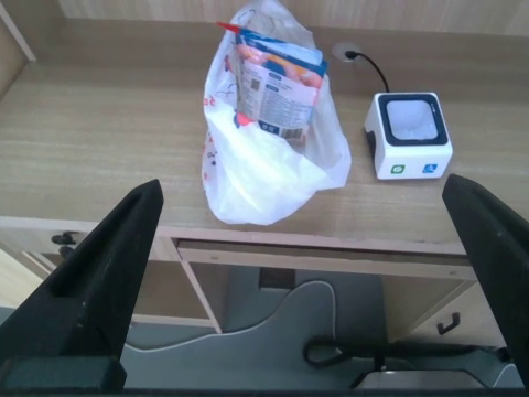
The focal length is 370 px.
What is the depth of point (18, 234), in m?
0.524
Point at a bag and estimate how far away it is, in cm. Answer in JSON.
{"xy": [263, 175], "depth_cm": 37.7}
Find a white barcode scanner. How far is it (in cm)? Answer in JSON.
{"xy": [408, 138], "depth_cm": 46.2}
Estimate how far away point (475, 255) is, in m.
0.111
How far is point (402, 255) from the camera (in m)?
0.514
